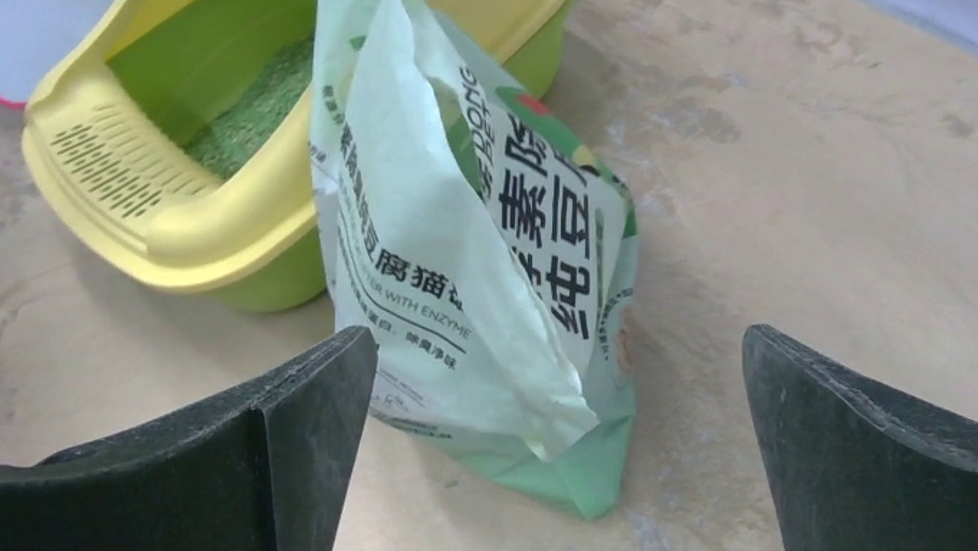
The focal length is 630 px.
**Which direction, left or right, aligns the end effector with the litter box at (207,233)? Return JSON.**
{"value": "left"}

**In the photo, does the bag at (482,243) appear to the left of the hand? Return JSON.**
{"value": true}

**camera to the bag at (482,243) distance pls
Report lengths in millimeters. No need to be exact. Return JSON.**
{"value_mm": 182}

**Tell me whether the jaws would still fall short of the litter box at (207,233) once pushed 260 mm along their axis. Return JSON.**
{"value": false}

